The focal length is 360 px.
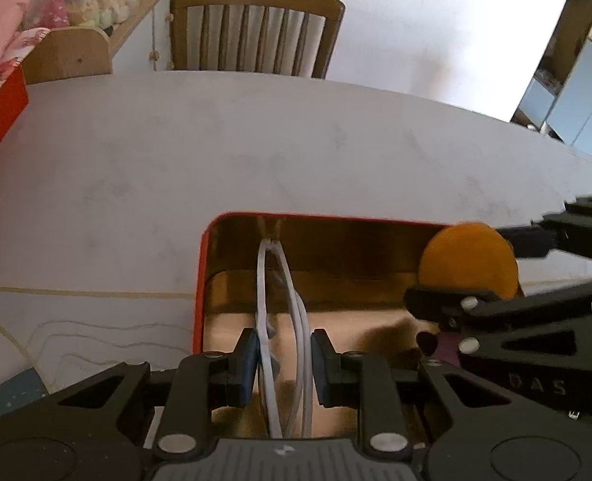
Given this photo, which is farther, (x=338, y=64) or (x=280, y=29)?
(x=338, y=64)

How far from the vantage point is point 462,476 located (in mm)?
46

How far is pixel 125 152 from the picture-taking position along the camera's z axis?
29.6cm

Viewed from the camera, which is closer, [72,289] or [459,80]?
[72,289]

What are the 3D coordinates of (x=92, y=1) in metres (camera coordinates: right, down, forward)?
(-0.290, -0.352, 0.375)

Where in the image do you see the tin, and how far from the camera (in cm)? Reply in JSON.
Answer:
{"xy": [203, 277], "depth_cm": 15.2}

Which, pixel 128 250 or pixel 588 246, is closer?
pixel 588 246

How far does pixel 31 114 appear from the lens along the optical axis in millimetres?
317

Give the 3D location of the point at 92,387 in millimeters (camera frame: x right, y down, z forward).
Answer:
(-52, 37, 76)

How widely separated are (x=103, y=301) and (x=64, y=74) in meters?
0.362

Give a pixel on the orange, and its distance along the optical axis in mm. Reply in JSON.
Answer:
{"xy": [468, 265], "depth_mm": 163}

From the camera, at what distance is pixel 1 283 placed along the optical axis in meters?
0.193

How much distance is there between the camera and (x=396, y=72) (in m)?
1.086

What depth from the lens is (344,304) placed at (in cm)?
23.3

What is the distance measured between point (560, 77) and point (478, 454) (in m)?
3.344

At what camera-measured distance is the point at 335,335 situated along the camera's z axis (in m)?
0.219

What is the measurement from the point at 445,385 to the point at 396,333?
153 mm

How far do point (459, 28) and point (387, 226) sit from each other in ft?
3.745

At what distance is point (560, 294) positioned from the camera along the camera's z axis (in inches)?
3.96

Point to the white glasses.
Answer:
[282,316]
